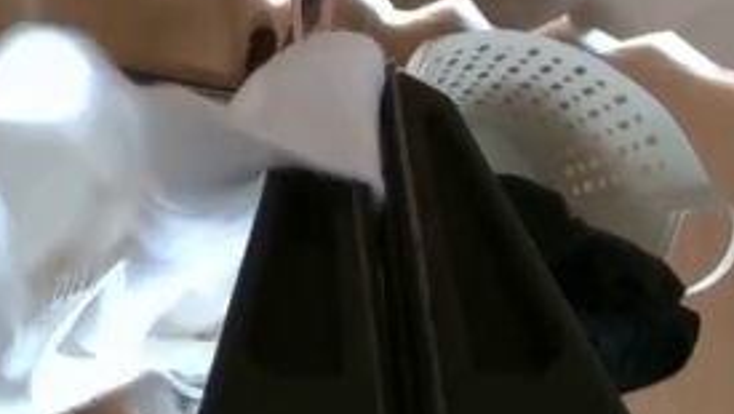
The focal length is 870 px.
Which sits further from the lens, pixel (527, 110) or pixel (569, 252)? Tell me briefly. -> Probably pixel (527, 110).
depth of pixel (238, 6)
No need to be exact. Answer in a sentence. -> I'd estimate 1.4 metres.
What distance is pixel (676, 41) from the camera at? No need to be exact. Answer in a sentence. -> I'd say 1.4 metres.
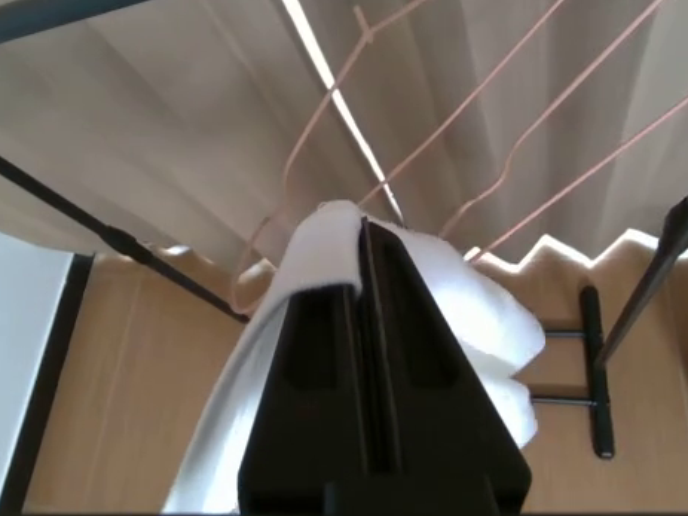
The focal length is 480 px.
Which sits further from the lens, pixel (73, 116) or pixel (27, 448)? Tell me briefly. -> Probably pixel (27, 448).
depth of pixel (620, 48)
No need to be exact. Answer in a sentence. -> I'd estimate 0.6 metres.
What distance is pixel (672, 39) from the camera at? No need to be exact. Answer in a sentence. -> I'd say 0.6 metres.
